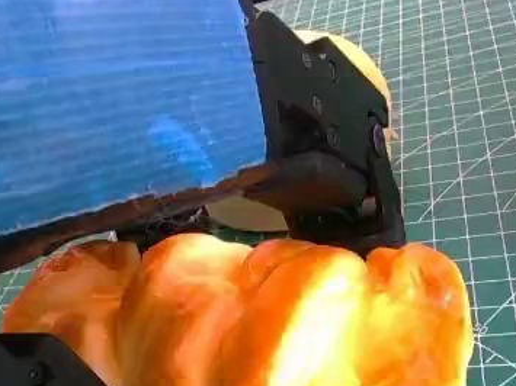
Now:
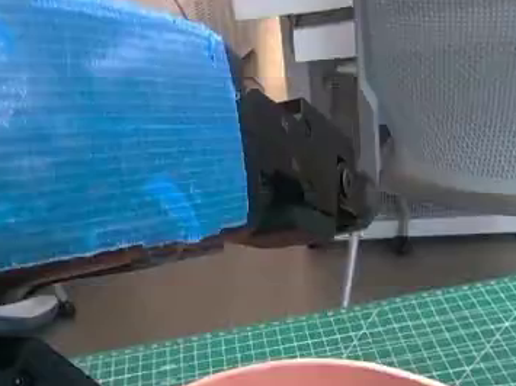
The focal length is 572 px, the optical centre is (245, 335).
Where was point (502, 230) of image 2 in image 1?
out of view
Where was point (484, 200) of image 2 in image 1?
out of view
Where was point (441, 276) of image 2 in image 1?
out of view
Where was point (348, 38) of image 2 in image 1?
out of view
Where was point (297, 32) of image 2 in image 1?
out of view
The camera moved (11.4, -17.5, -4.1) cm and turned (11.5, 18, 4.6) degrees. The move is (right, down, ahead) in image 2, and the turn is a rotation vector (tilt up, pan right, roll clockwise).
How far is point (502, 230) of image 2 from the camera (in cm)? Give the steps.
In image 1: out of view, so can't triangulate
Depth ≈ 147.7 cm
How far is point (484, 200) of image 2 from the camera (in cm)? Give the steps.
In image 1: out of view, so can't triangulate
Depth ≈ 98.1 cm
